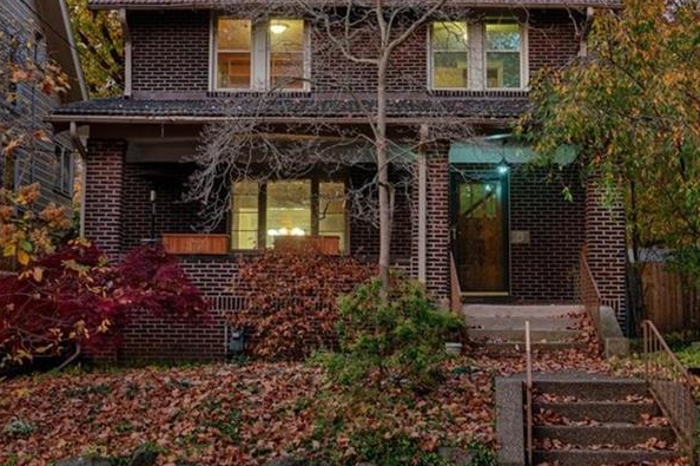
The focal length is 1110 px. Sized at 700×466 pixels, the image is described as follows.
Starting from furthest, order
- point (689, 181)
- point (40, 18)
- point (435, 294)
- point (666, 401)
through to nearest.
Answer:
point (40, 18)
point (435, 294)
point (689, 181)
point (666, 401)

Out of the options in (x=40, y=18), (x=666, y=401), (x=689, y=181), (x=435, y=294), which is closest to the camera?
(x=666, y=401)

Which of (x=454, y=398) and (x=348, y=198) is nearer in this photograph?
(x=454, y=398)

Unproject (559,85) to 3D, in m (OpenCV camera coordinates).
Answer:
(3.13, -2.20, 16.53)

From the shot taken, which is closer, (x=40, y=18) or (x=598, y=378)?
(x=598, y=378)

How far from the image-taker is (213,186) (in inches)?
796

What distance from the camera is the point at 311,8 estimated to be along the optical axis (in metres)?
18.0

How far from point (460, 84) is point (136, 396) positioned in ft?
30.2

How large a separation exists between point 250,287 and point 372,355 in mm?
5403

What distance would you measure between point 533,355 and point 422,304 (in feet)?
14.6

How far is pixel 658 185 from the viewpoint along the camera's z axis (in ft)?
55.9

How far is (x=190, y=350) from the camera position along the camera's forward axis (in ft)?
59.5

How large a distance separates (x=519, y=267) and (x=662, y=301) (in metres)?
4.20

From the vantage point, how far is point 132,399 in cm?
1382

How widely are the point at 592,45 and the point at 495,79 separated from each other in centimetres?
292

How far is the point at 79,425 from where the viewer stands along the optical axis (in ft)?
42.4

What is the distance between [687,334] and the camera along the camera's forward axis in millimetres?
21472

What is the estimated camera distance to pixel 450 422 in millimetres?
12262

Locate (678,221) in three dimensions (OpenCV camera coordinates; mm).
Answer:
(6146, -223, 20791)

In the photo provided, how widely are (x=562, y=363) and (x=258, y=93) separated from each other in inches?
276

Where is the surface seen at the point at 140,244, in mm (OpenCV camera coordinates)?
(-3517, 195, 18702)

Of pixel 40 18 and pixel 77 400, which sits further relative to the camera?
pixel 40 18

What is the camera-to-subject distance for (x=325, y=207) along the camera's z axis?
66.9ft
